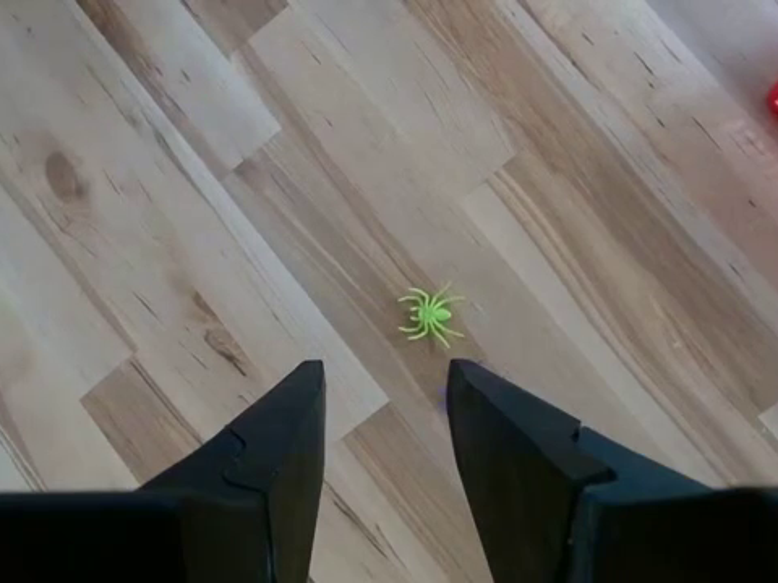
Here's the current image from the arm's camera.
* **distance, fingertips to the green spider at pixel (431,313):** 0.159 m
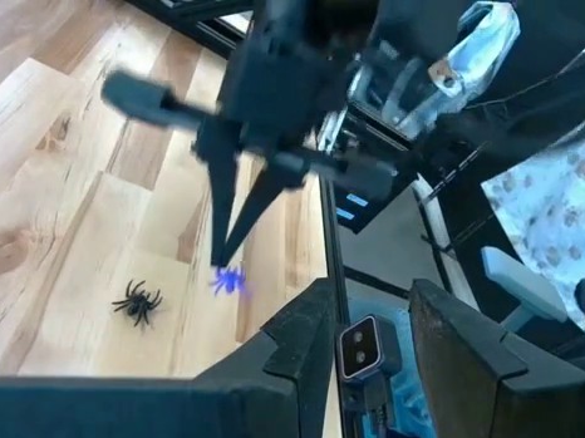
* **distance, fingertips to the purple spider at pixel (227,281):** 0.251 m
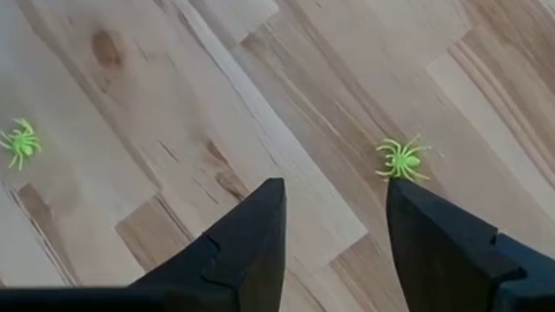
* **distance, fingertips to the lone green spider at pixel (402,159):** 0.164 m
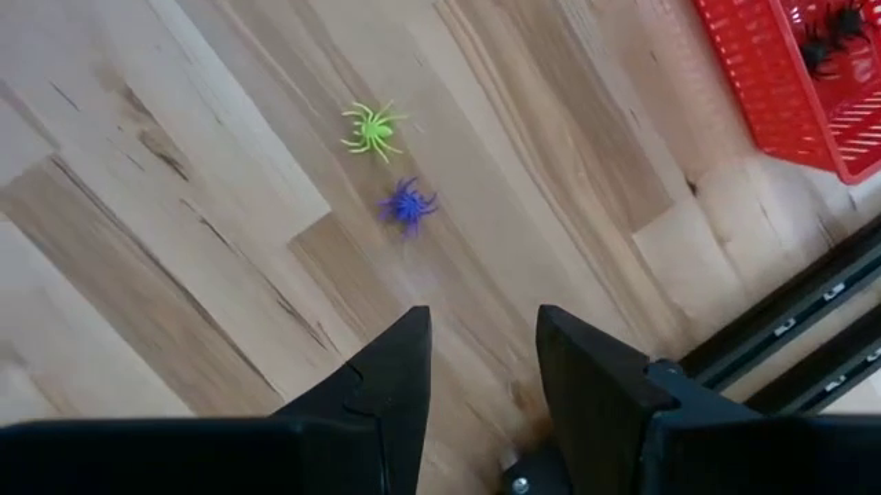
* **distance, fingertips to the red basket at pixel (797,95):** 0.211 m
